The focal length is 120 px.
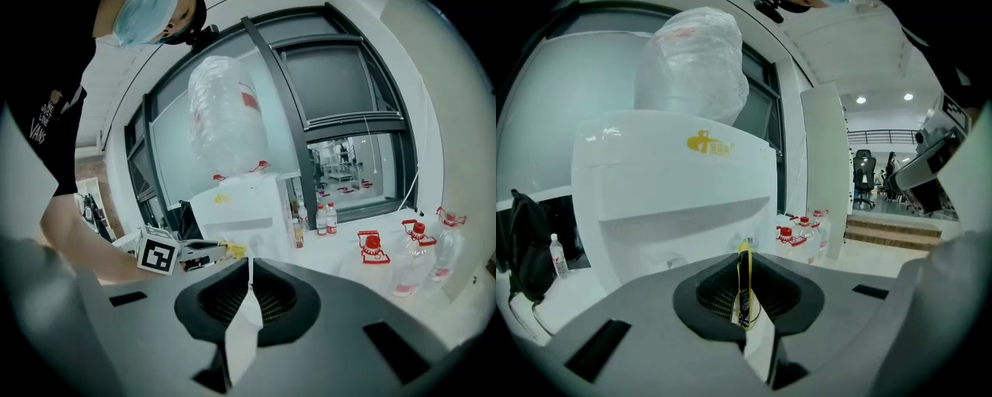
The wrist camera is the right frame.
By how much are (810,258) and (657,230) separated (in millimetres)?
866

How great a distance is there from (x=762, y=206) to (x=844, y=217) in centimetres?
121.2

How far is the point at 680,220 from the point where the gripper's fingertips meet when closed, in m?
0.097

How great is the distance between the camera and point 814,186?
3.856 feet

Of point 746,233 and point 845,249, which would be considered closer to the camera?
point 746,233

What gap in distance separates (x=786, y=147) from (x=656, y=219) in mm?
1555

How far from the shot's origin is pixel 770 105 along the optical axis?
4.387ft

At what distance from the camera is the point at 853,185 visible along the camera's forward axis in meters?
1.481

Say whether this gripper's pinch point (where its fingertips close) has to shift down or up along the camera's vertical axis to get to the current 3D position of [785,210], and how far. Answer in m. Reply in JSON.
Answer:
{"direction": "down", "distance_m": 0.118}

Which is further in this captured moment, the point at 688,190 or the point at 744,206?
the point at 744,206

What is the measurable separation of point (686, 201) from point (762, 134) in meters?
1.551

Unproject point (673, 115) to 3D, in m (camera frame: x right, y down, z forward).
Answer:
(-0.080, -0.094, 0.104)

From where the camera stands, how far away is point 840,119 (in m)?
0.866

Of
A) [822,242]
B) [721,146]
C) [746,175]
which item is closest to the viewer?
[721,146]

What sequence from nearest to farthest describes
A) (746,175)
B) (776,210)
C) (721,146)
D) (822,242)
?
(721,146) → (746,175) → (776,210) → (822,242)

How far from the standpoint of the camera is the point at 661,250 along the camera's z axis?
12.4cm

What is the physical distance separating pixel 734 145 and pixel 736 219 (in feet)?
0.409

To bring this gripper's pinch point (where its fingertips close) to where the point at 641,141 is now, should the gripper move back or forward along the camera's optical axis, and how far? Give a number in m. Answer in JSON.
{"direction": "back", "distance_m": 0.020}

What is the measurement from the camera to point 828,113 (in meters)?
0.936

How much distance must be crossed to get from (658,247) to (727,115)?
0.266 meters

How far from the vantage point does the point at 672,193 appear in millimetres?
116

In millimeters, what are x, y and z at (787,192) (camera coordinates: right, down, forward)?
(544, -59, 1437)

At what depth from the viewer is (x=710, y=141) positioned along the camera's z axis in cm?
13.7

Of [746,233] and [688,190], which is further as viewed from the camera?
[746,233]

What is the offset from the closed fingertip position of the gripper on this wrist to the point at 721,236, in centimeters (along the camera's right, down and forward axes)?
(-4.6, 1.4, 8.1)

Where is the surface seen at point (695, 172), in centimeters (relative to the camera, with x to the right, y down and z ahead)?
(-5.8, -3.0, 13.0)

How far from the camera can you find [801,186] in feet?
4.238
